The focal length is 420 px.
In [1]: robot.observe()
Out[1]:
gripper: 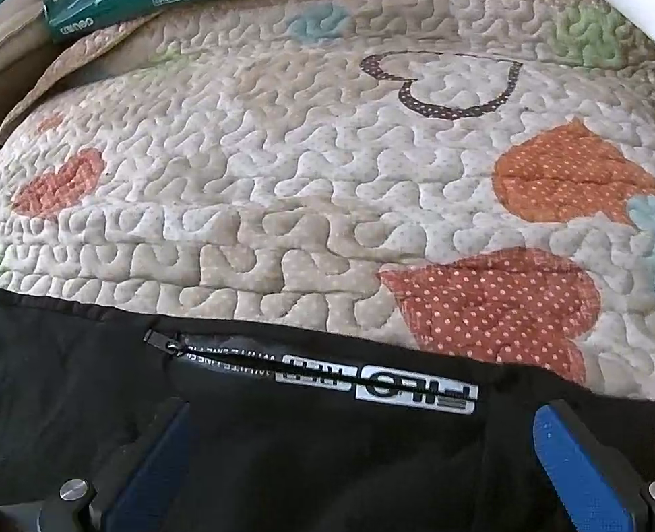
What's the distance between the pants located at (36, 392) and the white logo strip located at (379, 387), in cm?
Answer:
~18.1cm
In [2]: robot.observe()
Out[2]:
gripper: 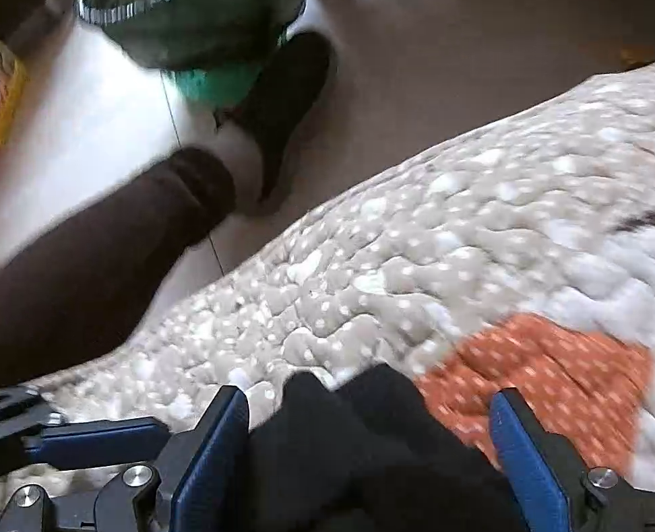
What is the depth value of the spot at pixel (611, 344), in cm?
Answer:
~10.3cm
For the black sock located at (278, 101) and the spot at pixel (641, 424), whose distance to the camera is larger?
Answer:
the black sock located at (278, 101)
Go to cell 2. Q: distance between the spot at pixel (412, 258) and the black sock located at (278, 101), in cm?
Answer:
~35.0cm
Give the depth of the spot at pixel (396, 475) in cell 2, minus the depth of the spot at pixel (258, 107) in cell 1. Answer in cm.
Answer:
-18.6cm
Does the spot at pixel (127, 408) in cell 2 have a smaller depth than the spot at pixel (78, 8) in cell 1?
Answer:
yes
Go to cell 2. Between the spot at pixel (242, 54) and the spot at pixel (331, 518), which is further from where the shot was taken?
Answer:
the spot at pixel (242, 54)
